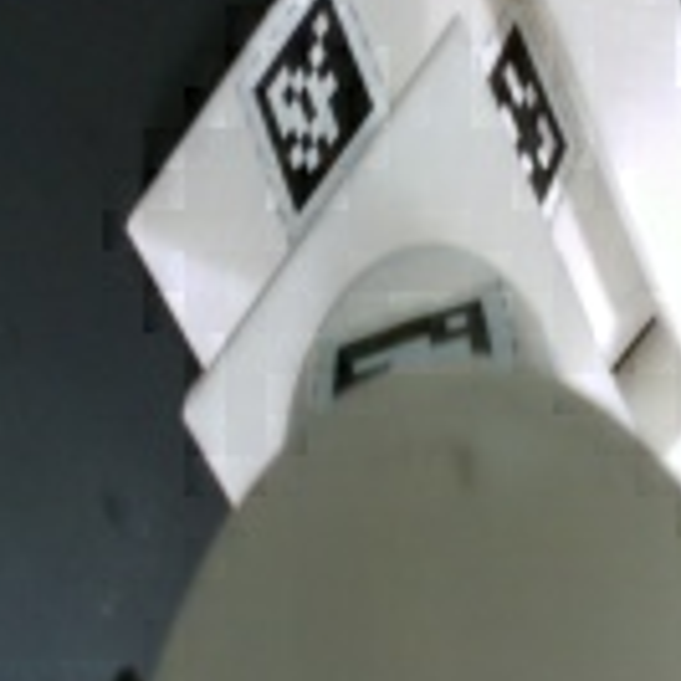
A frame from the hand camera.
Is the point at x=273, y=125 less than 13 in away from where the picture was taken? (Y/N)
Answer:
Y
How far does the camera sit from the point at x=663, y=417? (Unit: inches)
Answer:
Approx. 6.8 in
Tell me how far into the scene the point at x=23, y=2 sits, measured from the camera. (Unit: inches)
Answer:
Approx. 7.2 in
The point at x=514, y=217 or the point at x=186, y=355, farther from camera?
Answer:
The point at x=186, y=355
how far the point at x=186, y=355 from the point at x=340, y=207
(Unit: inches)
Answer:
Approx. 3.2 in
